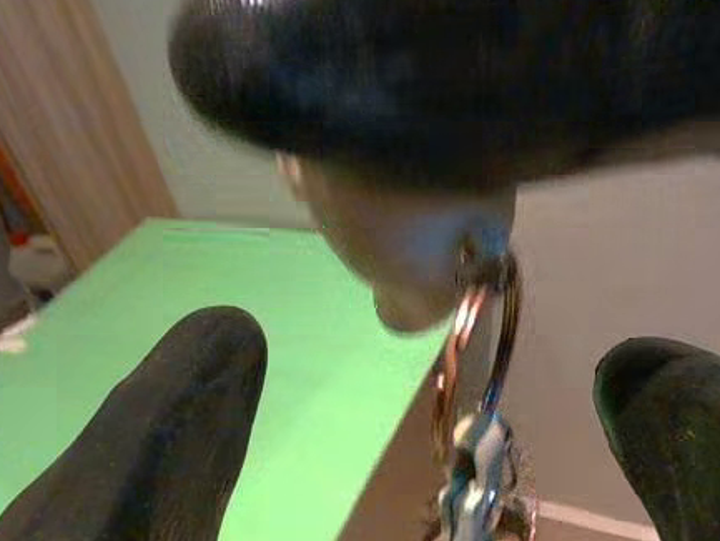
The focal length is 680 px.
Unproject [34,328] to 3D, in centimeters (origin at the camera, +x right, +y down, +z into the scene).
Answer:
(-36.2, 6.6, 74.8)

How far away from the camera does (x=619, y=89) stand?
6.6 cm

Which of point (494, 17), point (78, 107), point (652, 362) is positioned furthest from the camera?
point (78, 107)

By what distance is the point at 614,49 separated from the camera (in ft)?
0.210

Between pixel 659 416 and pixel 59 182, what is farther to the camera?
pixel 59 182

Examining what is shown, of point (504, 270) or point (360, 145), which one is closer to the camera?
point (360, 145)

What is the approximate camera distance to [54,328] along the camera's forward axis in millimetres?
739

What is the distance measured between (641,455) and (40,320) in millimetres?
779

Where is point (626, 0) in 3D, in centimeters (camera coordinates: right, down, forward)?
(2.5, -2.5, 6.3)

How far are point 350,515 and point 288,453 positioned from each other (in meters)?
0.077

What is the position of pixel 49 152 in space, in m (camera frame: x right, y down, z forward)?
(-0.480, -0.181, 1.054)

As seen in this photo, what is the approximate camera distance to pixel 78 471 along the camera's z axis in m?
0.063

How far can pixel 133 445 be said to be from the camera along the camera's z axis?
0.214 feet

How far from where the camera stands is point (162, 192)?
840 millimetres

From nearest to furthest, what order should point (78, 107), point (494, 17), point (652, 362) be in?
1. point (494, 17)
2. point (652, 362)
3. point (78, 107)

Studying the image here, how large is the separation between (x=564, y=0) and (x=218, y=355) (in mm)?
57

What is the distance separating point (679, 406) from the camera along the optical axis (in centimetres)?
7.9

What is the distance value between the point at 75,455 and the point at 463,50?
0.181 feet

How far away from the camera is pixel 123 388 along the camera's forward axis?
0.252 ft

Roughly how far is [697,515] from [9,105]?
1.142 metres

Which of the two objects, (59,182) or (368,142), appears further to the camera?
(59,182)

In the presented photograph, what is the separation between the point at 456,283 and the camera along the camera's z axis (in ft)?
0.299
